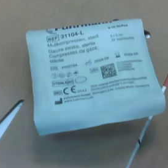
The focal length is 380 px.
Width-wise, the packet at (94,75) comes in at 6.9 cm.
